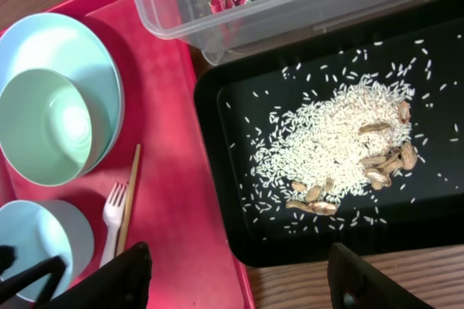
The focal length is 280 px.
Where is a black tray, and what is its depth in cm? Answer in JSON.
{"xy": [461, 211], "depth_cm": 24.6}
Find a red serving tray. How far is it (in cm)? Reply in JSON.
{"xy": [200, 280], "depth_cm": 31.3}
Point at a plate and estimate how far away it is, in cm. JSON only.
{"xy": [47, 42], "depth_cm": 31.2}
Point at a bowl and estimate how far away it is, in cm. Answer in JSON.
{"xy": [44, 227], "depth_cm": 35.0}
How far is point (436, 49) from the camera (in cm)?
23.5
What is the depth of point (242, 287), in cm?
30.1
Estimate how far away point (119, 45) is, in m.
0.302
